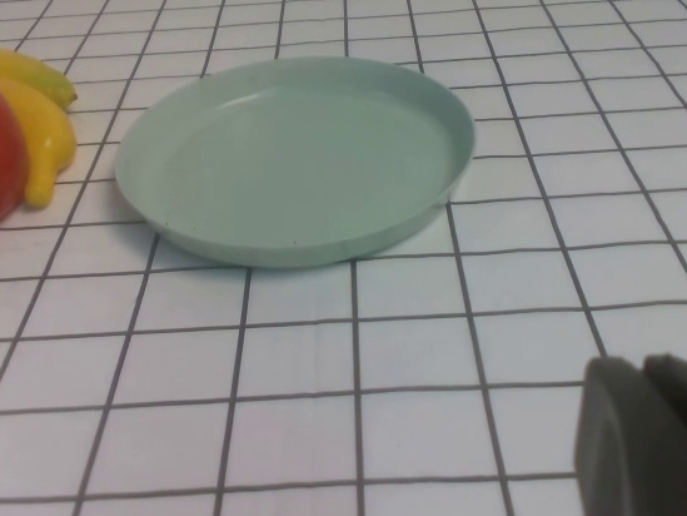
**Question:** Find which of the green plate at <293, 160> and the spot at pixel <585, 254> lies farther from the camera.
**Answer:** The green plate at <293, 160>.

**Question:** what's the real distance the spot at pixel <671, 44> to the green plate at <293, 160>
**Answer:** 276 mm.

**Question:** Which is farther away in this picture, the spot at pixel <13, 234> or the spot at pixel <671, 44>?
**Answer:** The spot at pixel <671, 44>.

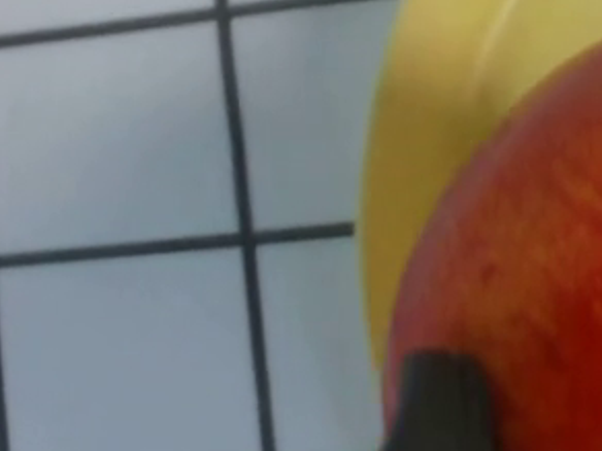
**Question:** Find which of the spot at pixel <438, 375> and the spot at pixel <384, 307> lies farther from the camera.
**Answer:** The spot at pixel <384, 307>.

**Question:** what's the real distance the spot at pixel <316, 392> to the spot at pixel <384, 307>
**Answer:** 27 mm.

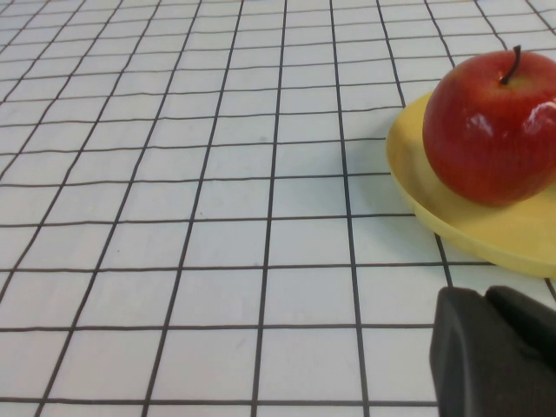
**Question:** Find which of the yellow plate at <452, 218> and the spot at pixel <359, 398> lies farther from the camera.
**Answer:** The yellow plate at <452, 218>.

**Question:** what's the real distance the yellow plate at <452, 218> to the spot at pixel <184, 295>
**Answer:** 158 mm.

